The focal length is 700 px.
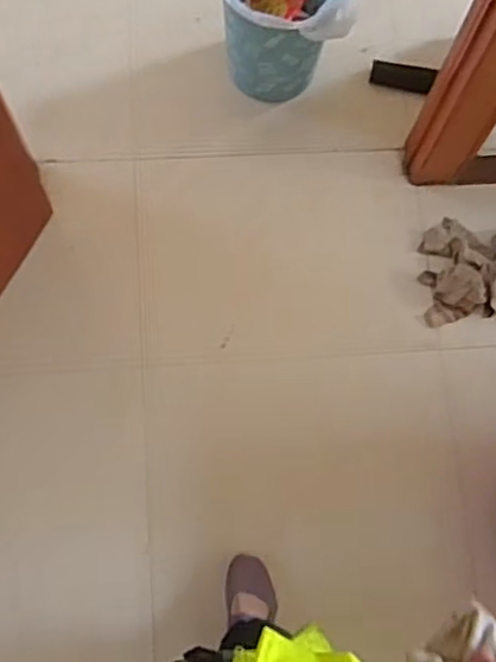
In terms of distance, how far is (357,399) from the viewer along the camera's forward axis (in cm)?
144.1

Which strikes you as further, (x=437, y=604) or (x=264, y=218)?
(x=264, y=218)

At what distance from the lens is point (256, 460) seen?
1.400 m

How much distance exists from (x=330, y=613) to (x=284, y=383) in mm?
462

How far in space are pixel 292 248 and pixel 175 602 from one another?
74.5cm

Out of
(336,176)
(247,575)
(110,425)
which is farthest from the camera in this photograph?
(336,176)

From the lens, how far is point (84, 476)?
135.4cm

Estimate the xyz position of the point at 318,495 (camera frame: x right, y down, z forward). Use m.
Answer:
(0.143, 0.332, 1.401)

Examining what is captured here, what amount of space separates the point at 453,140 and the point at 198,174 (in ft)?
1.680

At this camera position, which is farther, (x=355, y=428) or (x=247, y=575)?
(x=355, y=428)

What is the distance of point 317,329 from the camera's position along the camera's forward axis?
146.2 centimetres

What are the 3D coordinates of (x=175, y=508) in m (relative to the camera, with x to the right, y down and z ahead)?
(-0.141, 0.344, 1.338)

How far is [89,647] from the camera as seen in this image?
1.242 m

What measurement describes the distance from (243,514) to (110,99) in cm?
98.4

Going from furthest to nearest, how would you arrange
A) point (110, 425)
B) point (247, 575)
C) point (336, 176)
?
point (336, 176) → point (110, 425) → point (247, 575)

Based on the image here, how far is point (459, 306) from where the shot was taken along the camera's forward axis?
1.442 metres

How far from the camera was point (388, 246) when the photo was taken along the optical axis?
1491mm

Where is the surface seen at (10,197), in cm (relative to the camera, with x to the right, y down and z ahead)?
(-42.8, -23.9, 127.7)

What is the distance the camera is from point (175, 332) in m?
1.419

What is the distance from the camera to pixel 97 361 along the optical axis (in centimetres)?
140.9

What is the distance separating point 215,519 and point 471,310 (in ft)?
2.191

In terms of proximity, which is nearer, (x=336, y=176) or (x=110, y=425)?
(x=110, y=425)

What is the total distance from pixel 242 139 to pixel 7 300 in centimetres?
66.9
